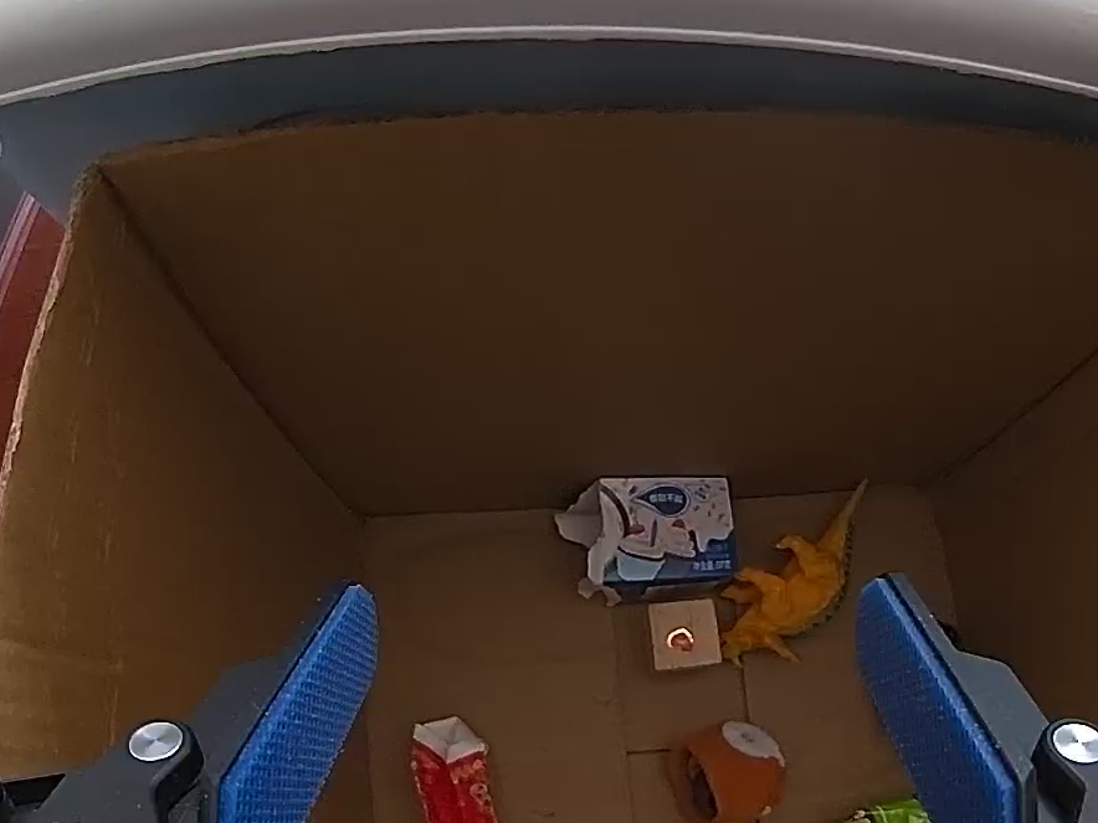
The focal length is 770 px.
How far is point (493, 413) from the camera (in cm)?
30.3
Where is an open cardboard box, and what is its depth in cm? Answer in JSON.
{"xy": [217, 359], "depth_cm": 22.9}
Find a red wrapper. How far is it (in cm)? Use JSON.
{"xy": [461, 793], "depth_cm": 34.6}
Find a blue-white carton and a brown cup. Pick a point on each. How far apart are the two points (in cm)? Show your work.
Blue-white carton: pixel (666, 541), depth: about 38.1 cm
Brown cup: pixel (732, 771), depth: about 34.8 cm
Offset in the image plane: about 11.9 cm
Depth offset = 38.1 - 34.8 = 3.3 cm
Straight-line distance = sqrt(offset in the image plane^2 + depth offset^2) = sqrt(11.9^2 + 3.3^2) = 12.3 cm
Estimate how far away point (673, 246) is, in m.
0.209
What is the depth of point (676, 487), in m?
0.391
